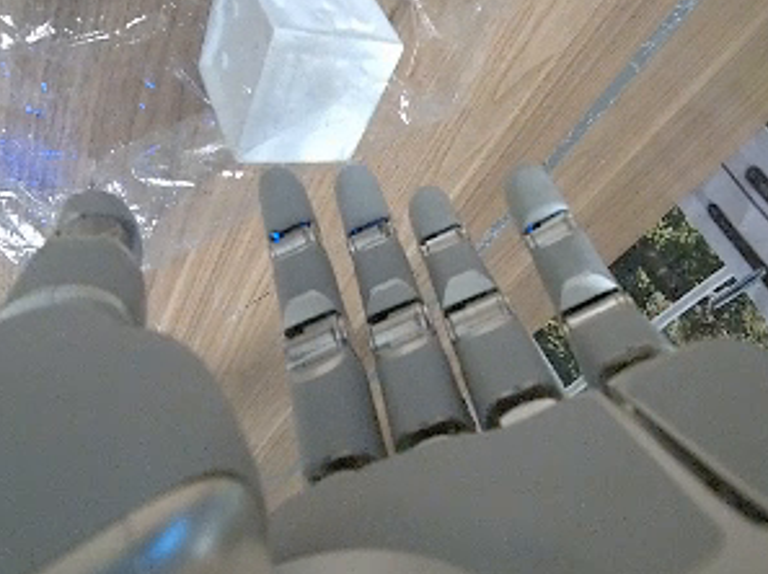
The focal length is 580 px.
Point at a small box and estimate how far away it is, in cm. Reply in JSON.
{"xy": [303, 47], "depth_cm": 19.5}
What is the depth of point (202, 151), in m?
0.28
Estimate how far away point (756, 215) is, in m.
0.55
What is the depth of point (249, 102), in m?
0.20
